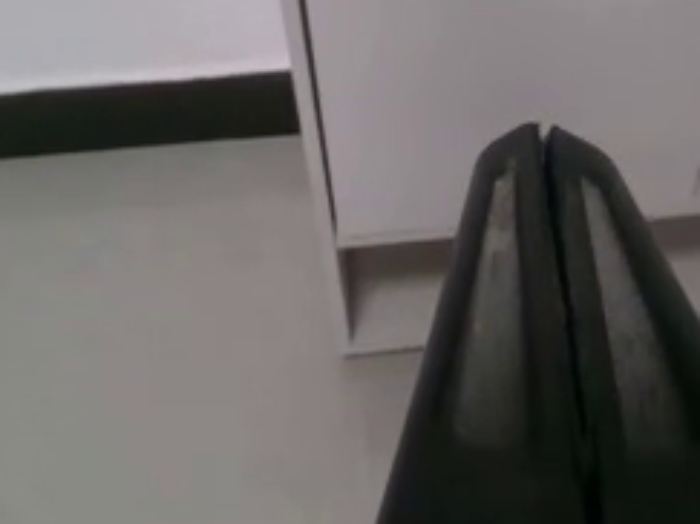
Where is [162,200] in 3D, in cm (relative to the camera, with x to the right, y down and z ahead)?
(-13.0, -4.5, 68.2)

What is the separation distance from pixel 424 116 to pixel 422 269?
0.19 m

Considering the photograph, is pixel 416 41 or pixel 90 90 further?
pixel 90 90

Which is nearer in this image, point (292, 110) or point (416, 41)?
point (416, 41)

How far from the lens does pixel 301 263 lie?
0.65 m

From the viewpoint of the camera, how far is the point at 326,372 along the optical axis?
597 mm

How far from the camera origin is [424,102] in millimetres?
438

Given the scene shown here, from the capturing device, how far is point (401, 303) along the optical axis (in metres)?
0.61

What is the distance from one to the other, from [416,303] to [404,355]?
1.34 inches

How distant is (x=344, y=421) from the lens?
577mm

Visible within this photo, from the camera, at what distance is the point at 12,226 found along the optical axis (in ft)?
2.23

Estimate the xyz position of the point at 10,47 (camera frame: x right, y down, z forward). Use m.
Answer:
(-0.226, -0.145, 0.654)

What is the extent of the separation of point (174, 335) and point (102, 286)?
65 millimetres

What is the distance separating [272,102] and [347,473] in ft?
0.90

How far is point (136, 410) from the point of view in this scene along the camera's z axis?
0.59 meters

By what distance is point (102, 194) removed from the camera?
687 mm

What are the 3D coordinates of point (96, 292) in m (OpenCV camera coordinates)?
(-0.164, 0.018, 0.644)

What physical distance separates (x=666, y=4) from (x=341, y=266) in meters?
0.23

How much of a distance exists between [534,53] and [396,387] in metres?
0.25

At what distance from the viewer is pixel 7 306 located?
64.2cm

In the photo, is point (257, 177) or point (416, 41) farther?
point (257, 177)
